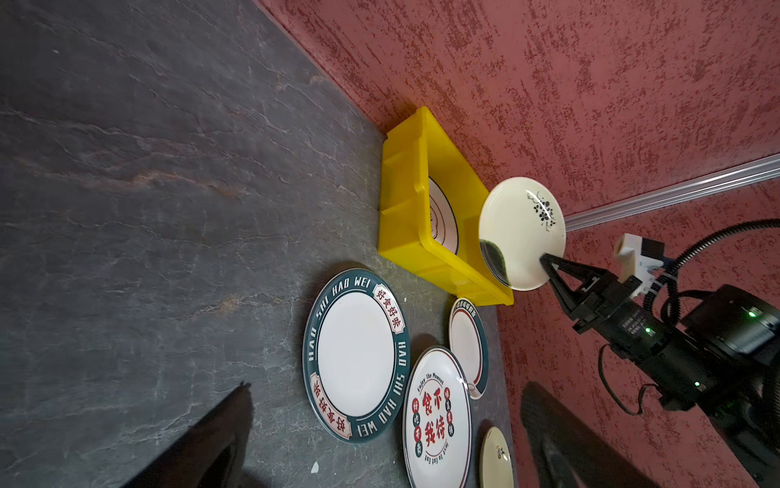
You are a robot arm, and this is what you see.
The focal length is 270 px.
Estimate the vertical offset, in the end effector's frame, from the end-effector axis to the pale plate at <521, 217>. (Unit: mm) Down: 68 millimetres.
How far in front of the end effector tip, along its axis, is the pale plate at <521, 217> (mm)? 320 millimetres.
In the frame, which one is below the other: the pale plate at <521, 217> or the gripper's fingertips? The gripper's fingertips.
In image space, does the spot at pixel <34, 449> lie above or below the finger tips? Below.
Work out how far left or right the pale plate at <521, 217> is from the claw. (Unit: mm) Right: 202 millimetres.
